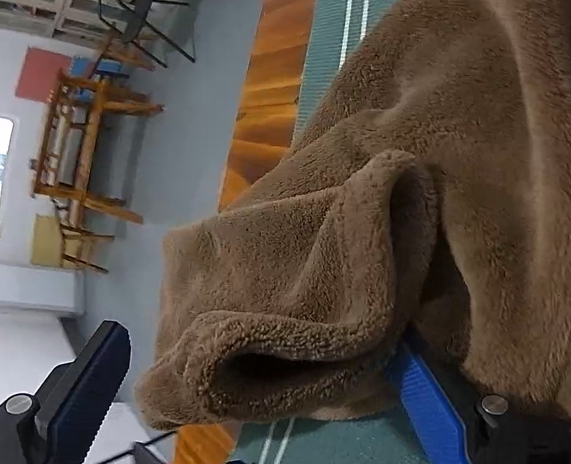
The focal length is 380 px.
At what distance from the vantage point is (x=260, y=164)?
0.213 m

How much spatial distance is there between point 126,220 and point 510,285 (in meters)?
2.806

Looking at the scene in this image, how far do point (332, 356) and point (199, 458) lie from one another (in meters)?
0.189

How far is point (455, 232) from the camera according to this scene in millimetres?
97

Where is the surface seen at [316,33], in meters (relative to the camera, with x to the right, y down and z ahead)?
(0.019, -0.106, 0.186)

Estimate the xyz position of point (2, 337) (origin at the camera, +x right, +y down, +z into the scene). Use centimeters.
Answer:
(-245.1, 94.9, 261.2)

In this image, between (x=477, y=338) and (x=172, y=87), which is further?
(x=172, y=87)

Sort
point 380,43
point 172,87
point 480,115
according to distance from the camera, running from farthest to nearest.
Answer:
point 172,87 → point 380,43 → point 480,115

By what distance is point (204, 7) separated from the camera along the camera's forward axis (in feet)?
6.848

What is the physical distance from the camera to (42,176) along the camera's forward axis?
270.4 centimetres

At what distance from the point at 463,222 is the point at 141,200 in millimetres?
2609

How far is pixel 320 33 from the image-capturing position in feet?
0.603

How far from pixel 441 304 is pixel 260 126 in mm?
153

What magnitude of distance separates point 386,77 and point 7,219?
3.971m

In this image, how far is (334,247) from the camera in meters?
0.104

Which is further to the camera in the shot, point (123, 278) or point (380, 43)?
point (123, 278)

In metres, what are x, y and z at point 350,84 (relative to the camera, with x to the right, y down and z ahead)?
(0.025, -0.056, 0.137)

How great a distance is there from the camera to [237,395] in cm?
10.2

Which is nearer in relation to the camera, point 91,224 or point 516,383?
point 516,383

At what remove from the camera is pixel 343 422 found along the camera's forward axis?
0.467ft

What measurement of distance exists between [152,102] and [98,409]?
2.831 meters

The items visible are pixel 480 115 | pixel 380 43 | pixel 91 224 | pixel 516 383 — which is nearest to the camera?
pixel 516 383

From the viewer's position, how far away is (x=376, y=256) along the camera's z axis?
0.095 meters
